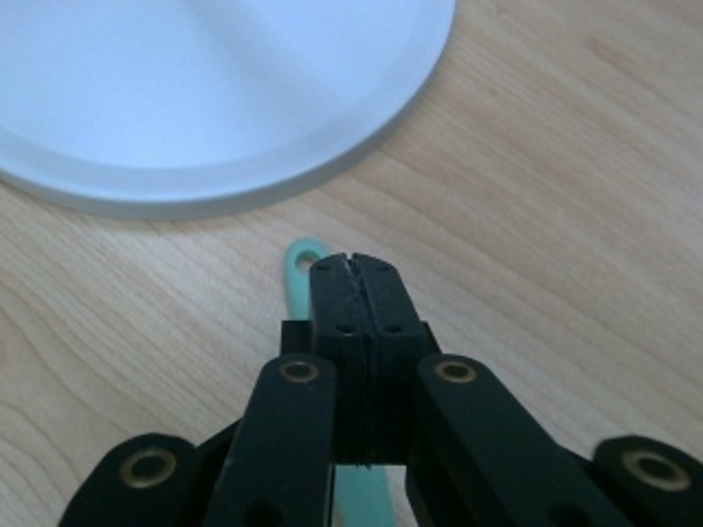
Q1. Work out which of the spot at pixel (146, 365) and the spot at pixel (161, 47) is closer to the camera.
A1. the spot at pixel (146, 365)

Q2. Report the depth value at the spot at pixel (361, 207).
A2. 15.7cm

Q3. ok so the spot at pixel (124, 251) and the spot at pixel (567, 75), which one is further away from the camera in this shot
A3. the spot at pixel (567, 75)

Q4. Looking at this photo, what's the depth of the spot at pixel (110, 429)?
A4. 12.5cm

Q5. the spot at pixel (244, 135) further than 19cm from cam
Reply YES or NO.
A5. NO

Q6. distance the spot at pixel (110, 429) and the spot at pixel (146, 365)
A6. 1.9cm

